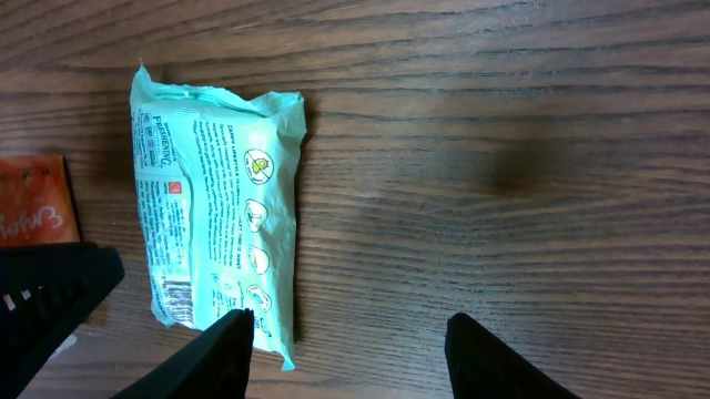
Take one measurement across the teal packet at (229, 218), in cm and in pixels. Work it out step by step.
Physical span ≈ 6.9 cm
Edge pixels: (139, 214), (295, 221)
Span in the image = √((295 - 139)² + (221 - 214)²) = 156 px
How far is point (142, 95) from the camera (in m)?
0.144
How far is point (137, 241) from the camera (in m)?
0.194
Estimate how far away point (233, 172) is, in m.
0.136
